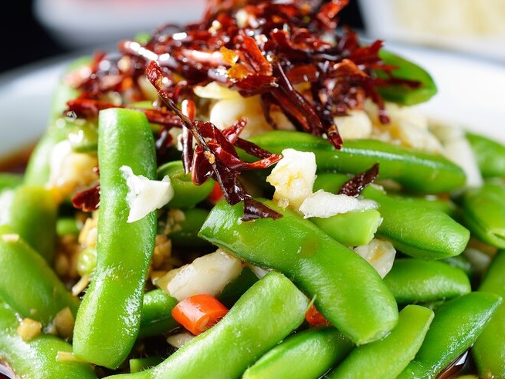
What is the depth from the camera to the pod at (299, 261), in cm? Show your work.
Edge pixels: (218, 203), (395, 325)
True span across the line of sight ≈ 4.6 cm
Span in the image = √((395 - 218)² + (325 - 203)²) = 215 px
Focal length ≈ 1410 px
Depth = focal length × true span / span in the image = 1410 × 4.6 / 215 = 30.2 cm
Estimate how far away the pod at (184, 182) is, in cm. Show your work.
Edge pixels: (157, 169), (214, 185)
True span across the line of sight ≈ 1.4 cm
Span in the image = √((214 - 157)² + (185 - 169)²) = 59 px
Depth = focal length × true span / span in the image = 1410 × 1.4 / 59 = 33.5 cm
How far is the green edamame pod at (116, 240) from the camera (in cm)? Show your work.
Edge pixels: (133, 109), (103, 366)
True span across the line of sight ≈ 5.5 cm
Span in the image = √((133 - 103)² + (366 - 109)²) = 259 px
Depth = focal length × true span / span in the image = 1410 × 5.5 / 259 = 29.9 cm
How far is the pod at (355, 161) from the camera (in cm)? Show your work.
Edge pixels: (251, 137), (466, 184)
True span across the line of sight ≈ 5.2 cm
Span in the image = √((466 - 251)² + (184 - 137)²) = 220 px
Depth = focal length × true span / span in the image = 1410 × 5.2 / 220 = 33.3 cm
